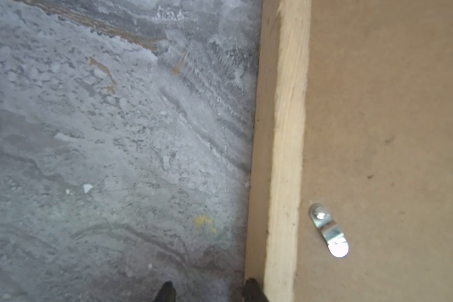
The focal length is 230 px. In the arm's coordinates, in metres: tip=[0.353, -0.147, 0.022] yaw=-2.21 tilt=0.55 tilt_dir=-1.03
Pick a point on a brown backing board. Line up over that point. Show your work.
Brown backing board: pixel (420, 153)
Going straight down, the gripper lands at: (201, 282)
Gap right in the picture ≈ 0.122 m
Gap up in the picture ≈ 0.057 m
Picture right, in the arm's axes = (cos(yaw), sin(yaw)) = (cos(-2.21), sin(-2.21)) = (-0.597, -0.803)
Picture up, in the arm's axes = (-sin(yaw), cos(yaw)) = (0.803, -0.597)
Move = gap right × picture right + gap up × picture up = 0.122 × (-0.597, -0.803) + 0.057 × (0.803, -0.597) = (-0.027, -0.132) m
Goal = tip + move = (0.353, -0.147) + (-0.027, -0.132) = (0.326, -0.279) m
Distance to move = √((-0.027)² + (-0.132)²) = 0.135 m
Lined up before moving (within 0.02 m)? 0.135 ≥ 0.02, so no
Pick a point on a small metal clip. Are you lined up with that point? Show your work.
Small metal clip: pixel (333, 234)
Going straight down, the gripper lands at: (201, 282)
Gap right in the picture ≈ 0.068 m
Gap up in the picture ≈ 0.018 m
Picture right, in the arm's axes = (cos(yaw), sin(yaw)) = (cos(-2.21), sin(-2.21)) = (-0.597, -0.803)
Picture up, in the arm's axes = (-sin(yaw), cos(yaw)) = (0.803, -0.597)
Move = gap right × picture right + gap up × picture up = 0.068 × (-0.597, -0.803) + 0.018 × (0.803, -0.597) = (-0.026, -0.065) m
Goal = tip + move = (0.353, -0.147) + (-0.026, -0.065) = (0.327, -0.212) m
Distance to move = √((-0.026)² + (-0.065)²) = 0.070 m
Lined up (within 0.02 m)? 0.070 ≥ 0.02, so no
